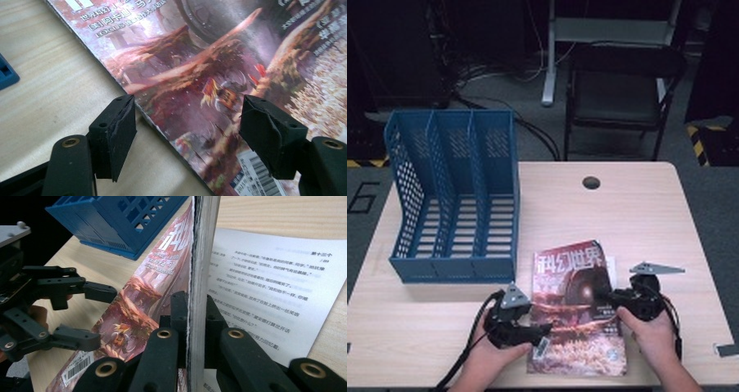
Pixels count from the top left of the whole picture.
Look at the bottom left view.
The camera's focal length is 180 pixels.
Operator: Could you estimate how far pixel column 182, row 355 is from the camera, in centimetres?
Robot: ~7.5 cm
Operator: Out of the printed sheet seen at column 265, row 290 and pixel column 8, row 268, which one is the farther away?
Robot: pixel column 8, row 268
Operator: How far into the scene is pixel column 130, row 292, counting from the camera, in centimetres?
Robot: ~20.7 cm
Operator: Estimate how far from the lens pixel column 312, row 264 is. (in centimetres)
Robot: ~13.5 cm
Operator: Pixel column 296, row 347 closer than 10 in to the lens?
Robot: yes
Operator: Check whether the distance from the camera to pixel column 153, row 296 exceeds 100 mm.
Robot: yes
